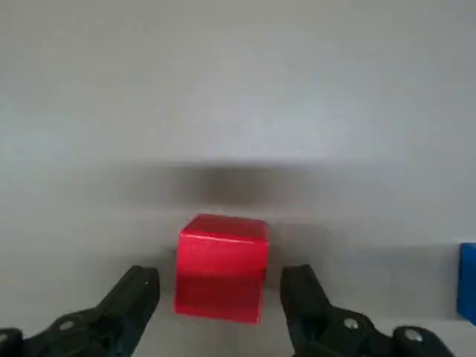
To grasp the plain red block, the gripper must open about 5 cm.
